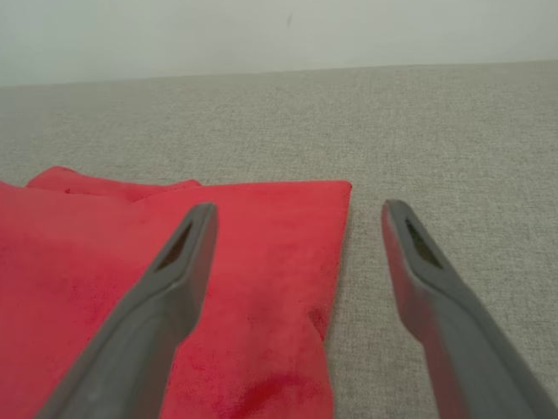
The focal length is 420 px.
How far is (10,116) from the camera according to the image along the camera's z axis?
40.0 centimetres

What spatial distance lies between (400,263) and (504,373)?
1.29 inches

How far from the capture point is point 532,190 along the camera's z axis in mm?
217

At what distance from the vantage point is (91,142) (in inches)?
13.08

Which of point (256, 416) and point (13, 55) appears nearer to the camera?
point (256, 416)

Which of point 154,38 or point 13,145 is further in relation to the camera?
point 154,38

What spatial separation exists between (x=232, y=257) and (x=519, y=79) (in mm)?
281

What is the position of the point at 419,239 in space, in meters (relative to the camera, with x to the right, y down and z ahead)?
(0.033, 0.007, 0.094)

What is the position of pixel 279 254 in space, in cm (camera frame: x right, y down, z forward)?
(0.0, 2.1, 19.1)

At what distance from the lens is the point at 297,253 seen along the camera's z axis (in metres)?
0.19

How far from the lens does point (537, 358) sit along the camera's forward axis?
0.508 feet

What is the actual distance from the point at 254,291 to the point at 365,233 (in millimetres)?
72

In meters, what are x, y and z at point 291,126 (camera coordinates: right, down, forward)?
(0.010, -0.062, 0.305)

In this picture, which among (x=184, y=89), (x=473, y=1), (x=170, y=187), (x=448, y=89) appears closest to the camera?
(x=170, y=187)

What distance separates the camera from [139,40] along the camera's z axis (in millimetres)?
589

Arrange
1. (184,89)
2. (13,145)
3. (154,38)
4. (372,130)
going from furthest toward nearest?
1. (154,38)
2. (184,89)
3. (13,145)
4. (372,130)

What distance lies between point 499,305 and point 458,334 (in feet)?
0.40

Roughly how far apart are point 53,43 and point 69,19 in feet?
0.18

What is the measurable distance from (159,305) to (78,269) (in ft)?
0.44

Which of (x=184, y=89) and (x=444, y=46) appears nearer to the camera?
(x=184, y=89)

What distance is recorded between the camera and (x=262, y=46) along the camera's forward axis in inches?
21.63

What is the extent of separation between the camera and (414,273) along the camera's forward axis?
8.5cm

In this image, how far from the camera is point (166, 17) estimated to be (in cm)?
55.6
